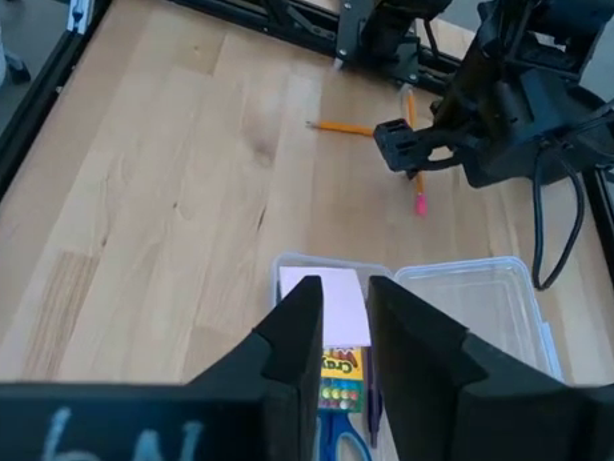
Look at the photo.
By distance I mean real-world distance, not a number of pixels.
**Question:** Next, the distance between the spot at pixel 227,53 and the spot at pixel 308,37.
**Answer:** 11.8 cm

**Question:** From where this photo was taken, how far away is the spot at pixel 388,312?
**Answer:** 8.7 cm

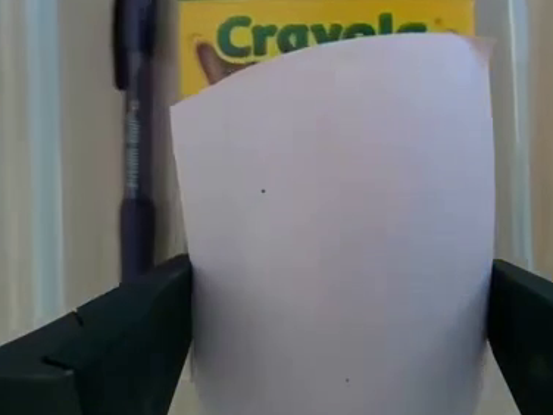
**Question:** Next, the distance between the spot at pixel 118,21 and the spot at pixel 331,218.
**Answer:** 11.4 cm

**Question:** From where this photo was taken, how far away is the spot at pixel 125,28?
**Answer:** 16.1 cm

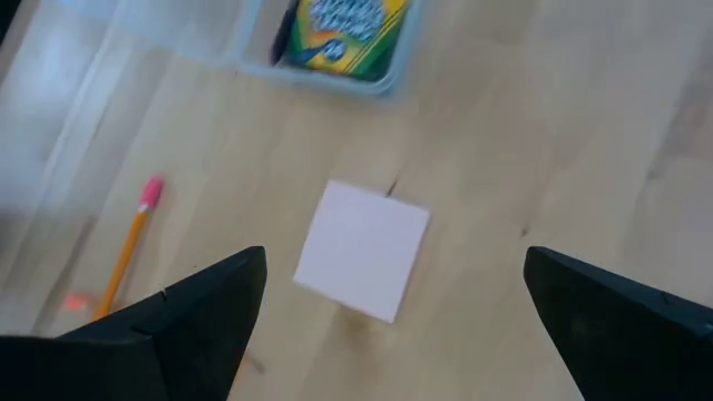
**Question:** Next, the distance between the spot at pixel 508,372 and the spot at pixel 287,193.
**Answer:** 18.9 cm

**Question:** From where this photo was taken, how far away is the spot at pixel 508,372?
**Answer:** 21.3 cm

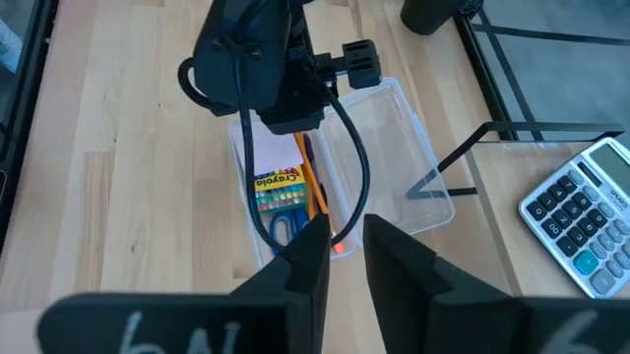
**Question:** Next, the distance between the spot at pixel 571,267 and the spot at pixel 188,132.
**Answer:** 47.7 cm

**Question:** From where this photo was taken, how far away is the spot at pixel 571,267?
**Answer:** 31.5 cm

